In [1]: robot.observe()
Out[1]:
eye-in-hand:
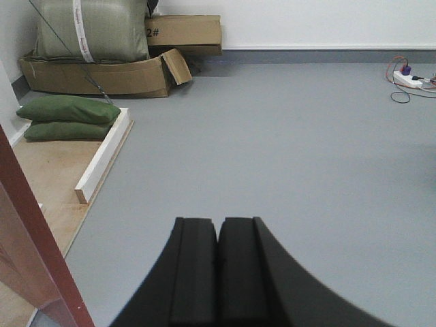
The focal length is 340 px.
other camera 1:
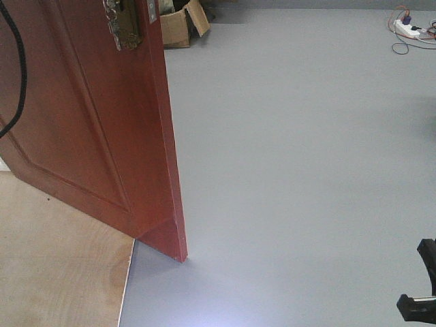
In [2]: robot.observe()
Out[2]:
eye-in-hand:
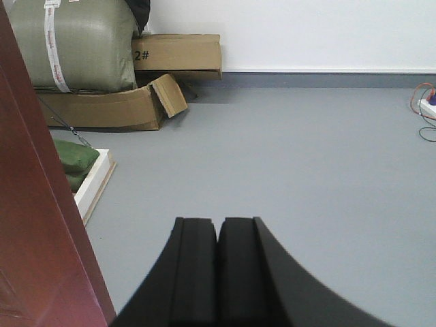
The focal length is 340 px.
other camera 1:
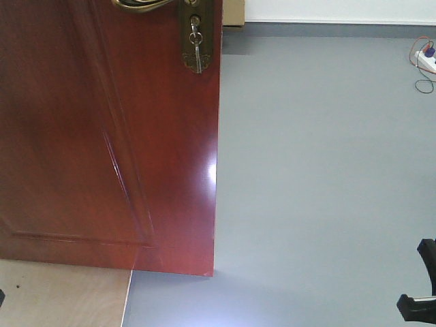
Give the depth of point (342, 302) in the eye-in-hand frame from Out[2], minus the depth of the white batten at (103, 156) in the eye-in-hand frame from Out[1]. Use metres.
-1.48m.
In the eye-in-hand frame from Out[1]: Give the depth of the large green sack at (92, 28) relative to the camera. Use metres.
1.94m.
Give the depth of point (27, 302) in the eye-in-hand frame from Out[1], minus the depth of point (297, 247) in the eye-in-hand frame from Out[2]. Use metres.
-0.17m.
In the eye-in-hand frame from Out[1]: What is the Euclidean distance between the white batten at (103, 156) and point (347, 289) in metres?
1.13m.
